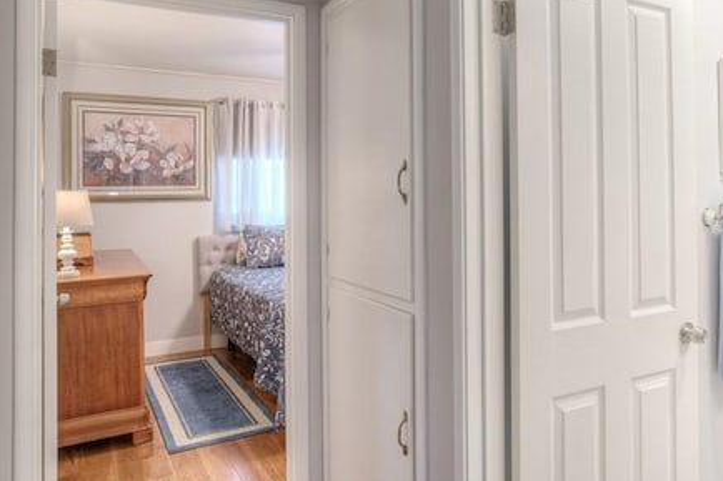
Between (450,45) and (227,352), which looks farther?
(227,352)

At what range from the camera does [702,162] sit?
188cm

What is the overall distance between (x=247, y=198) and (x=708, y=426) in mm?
3897

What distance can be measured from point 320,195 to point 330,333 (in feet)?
1.72

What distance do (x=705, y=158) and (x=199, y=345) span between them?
4.06 m

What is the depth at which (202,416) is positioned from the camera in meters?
3.55

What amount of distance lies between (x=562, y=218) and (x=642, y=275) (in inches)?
13.6

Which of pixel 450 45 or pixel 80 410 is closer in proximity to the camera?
pixel 450 45

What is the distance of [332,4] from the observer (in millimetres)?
2061

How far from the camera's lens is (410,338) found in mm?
1663

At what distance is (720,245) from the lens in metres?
1.91

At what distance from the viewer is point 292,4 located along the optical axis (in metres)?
2.11

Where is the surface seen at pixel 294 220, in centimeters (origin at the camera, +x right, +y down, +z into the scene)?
(-25, -8, 218)

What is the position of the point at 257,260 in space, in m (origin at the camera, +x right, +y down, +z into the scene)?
(-0.84, 0.16, 4.76)

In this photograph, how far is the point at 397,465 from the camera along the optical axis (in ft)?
5.79

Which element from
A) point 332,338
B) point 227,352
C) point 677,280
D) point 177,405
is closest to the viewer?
point 677,280

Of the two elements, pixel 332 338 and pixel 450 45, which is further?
pixel 332 338

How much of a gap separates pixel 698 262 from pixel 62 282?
2862 millimetres

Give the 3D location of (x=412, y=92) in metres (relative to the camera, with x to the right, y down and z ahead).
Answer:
(0.15, -0.42, 1.60)

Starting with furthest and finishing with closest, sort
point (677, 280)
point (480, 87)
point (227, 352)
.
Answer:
point (227, 352), point (677, 280), point (480, 87)

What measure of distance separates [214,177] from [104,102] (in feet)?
3.23

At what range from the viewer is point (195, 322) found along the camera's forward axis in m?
4.85

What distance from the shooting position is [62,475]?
114 inches
